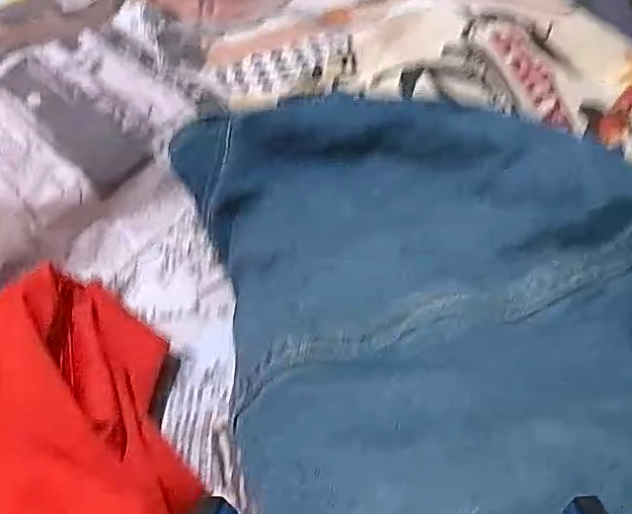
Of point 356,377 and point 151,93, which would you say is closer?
point 356,377

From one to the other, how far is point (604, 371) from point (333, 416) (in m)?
0.087

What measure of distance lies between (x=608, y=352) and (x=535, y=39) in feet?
1.340

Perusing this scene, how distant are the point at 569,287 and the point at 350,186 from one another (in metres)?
0.104

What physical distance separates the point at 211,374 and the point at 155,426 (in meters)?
0.042

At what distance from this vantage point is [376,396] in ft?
0.595

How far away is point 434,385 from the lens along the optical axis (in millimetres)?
180

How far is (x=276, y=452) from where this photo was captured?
18.3cm

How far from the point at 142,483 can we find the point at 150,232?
22.5 cm

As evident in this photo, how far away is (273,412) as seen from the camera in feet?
0.639

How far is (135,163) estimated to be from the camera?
1.438ft

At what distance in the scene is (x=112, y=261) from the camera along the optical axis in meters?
0.431

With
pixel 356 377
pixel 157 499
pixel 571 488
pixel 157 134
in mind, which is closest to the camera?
pixel 571 488

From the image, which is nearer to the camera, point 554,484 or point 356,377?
point 554,484

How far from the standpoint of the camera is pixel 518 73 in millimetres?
464

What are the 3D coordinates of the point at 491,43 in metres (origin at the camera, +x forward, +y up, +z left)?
(0.474, 0.183, -0.140)

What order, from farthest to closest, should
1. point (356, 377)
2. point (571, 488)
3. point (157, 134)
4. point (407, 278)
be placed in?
point (157, 134)
point (407, 278)
point (356, 377)
point (571, 488)

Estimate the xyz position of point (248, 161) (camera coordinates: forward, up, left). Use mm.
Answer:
(294, 47, 33)

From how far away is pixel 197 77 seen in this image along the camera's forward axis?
510 mm

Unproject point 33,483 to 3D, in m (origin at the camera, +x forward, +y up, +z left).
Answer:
(0.256, -0.102, 0.140)

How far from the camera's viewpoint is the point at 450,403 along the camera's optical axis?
0.563 feet

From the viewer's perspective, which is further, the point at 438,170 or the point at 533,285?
the point at 438,170

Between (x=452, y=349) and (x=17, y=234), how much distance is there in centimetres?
32.8
